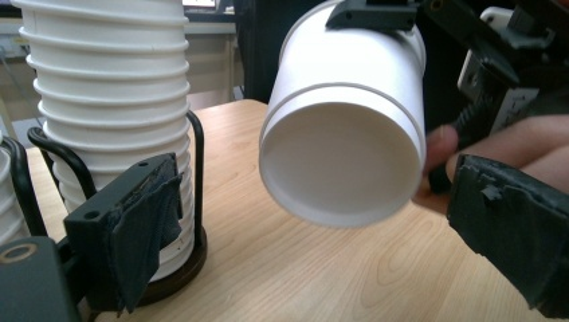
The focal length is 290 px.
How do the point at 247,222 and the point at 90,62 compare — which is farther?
the point at 247,222

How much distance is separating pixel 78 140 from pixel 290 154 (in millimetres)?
130

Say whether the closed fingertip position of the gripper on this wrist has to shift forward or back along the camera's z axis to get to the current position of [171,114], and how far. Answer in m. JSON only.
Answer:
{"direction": "forward", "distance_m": 0.069}

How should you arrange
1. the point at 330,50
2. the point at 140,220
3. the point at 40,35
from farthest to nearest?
the point at 40,35
the point at 330,50
the point at 140,220

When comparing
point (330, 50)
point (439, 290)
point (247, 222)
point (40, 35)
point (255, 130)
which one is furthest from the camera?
point (255, 130)

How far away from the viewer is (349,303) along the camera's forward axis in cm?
23.3

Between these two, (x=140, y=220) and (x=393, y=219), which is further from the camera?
(x=393, y=219)

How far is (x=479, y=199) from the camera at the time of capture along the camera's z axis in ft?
0.269

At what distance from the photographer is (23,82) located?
4.062 ft

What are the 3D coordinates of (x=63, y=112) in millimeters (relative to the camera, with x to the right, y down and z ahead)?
(-121, -27, 158)

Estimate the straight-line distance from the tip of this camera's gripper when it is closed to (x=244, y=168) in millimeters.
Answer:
304

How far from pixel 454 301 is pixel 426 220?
0.354 feet

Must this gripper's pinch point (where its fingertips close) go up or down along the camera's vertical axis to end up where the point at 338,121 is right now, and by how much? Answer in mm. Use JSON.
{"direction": "up", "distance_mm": 21}

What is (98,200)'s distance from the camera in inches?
2.63

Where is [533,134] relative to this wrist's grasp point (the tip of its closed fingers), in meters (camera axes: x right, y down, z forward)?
(0.097, -0.019, 0.010)

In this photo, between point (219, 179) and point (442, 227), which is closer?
point (442, 227)

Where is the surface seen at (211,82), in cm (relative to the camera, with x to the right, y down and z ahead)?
(-49.0, -52.9, 195.6)

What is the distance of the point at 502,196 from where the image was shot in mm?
74

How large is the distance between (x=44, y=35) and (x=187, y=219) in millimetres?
146

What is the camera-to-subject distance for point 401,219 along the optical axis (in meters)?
0.334

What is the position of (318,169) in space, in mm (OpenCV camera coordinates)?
(13, 3, 113)

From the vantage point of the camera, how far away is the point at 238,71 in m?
2.011

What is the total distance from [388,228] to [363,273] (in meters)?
0.076

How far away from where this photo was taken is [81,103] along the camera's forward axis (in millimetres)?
153

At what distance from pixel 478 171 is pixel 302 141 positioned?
55mm

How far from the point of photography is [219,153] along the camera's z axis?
446 millimetres

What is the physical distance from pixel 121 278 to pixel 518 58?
0.173 metres
